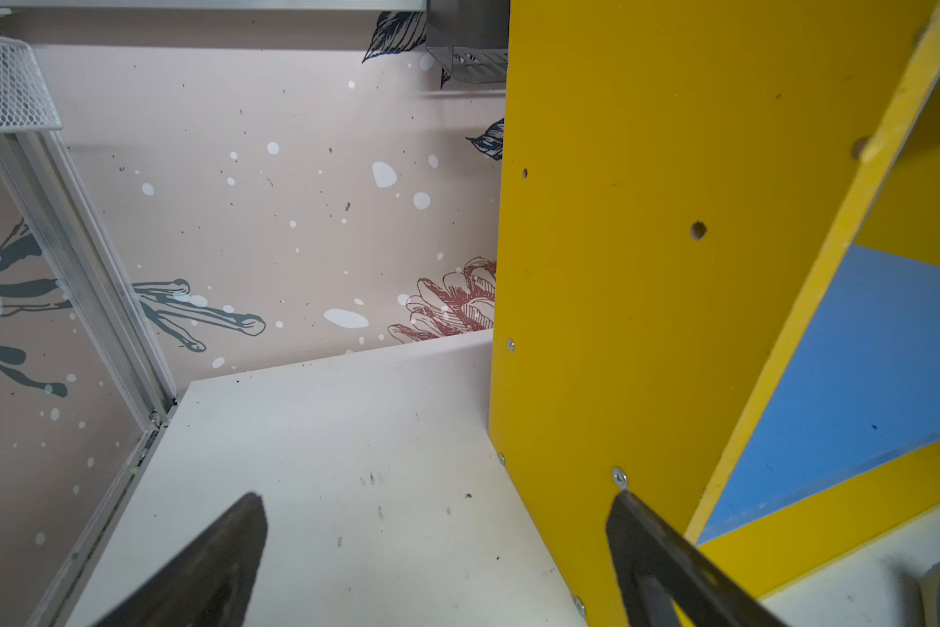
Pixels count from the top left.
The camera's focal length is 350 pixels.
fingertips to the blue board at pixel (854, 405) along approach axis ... 111 millimeters
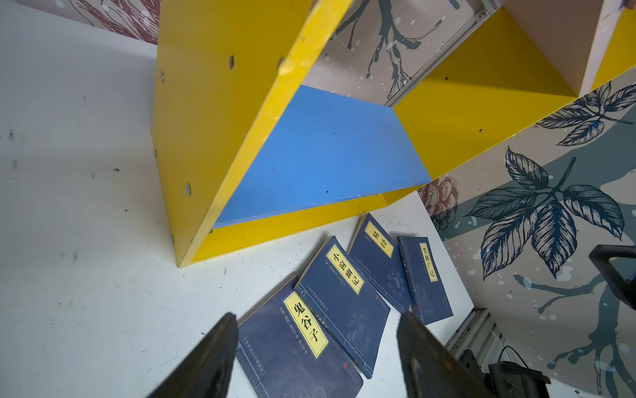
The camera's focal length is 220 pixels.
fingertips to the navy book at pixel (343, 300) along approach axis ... 213 millimeters
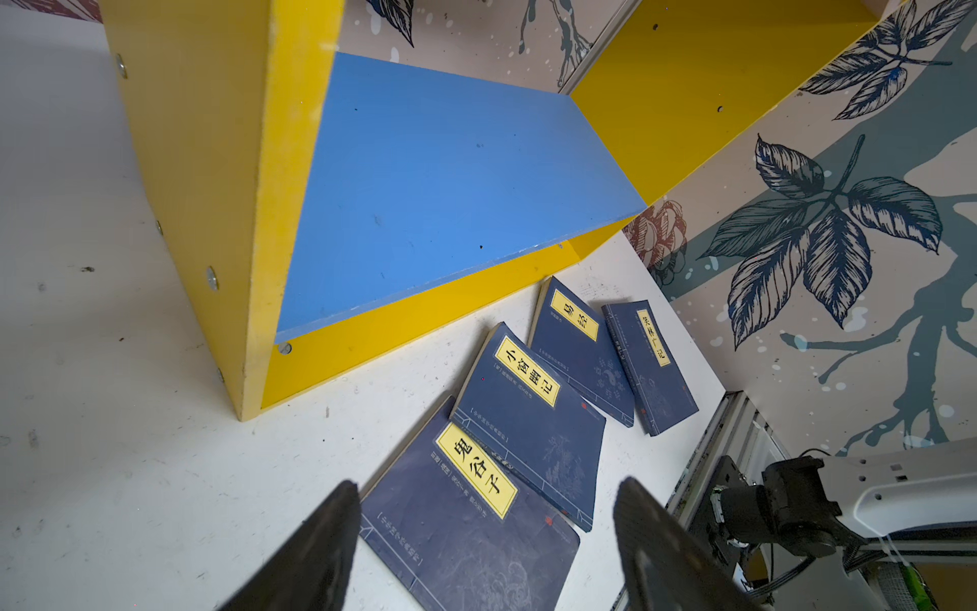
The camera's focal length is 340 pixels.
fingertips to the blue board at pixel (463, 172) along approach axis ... 247 millimeters
